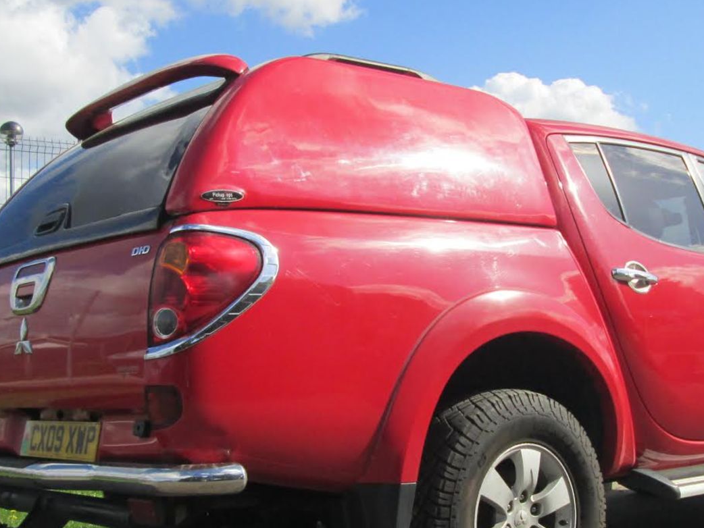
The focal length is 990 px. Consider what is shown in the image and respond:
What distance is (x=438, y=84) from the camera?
151 inches

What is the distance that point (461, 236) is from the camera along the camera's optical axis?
345 cm

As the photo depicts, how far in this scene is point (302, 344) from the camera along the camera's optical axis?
2974mm

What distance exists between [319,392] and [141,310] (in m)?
0.58

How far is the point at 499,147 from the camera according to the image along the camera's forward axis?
3.82m

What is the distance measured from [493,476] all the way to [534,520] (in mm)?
261

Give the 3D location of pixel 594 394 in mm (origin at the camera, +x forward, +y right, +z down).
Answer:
(3862, 957, 516)

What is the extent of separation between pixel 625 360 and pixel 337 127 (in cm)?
152

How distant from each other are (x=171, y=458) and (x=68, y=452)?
499mm

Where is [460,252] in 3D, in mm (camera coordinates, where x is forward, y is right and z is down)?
(3403, 373, -38)

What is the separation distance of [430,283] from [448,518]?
2.52ft

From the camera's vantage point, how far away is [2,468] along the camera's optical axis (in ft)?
11.1

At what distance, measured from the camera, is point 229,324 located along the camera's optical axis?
9.39 ft

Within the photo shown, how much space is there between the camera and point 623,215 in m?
4.16

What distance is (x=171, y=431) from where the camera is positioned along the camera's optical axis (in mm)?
2872

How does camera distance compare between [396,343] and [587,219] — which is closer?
[396,343]

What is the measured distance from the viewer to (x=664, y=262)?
4.14m

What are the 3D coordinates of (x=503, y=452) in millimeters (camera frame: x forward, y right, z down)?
(3353, 519, 643)

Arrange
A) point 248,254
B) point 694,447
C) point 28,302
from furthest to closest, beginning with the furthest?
point 694,447 → point 28,302 → point 248,254

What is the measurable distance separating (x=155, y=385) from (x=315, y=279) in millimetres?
563

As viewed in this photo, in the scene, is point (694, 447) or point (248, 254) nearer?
point (248, 254)

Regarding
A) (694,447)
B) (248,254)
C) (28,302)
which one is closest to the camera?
(248,254)
